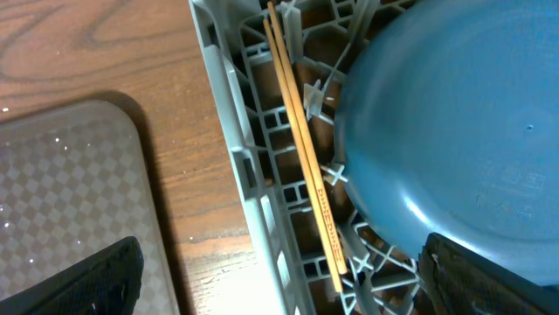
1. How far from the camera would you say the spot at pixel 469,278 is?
73 millimeters
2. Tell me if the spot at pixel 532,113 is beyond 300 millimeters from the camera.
No
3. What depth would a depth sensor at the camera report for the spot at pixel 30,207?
287 millimeters
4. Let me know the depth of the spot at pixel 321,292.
255 millimeters
